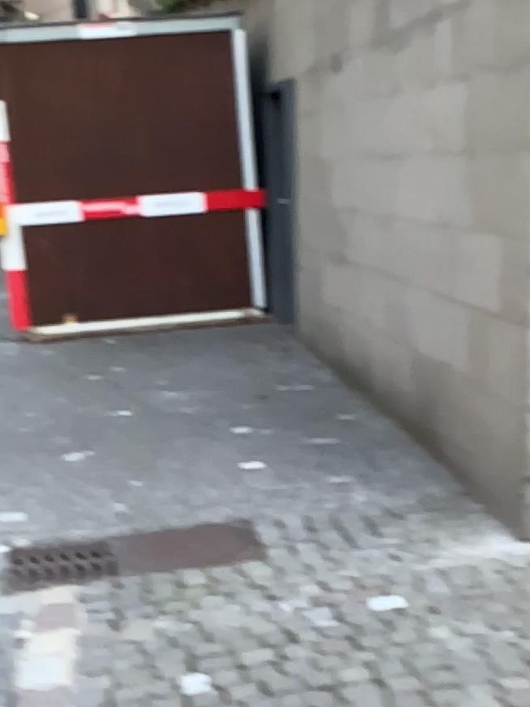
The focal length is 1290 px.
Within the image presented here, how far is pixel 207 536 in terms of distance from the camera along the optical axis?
16.1 feet

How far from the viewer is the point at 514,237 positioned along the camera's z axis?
14.6 feet

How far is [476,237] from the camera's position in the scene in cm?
480

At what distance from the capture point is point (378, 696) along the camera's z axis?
129 inches

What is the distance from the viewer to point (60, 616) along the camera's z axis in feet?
13.5

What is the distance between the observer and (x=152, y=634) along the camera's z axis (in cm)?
388
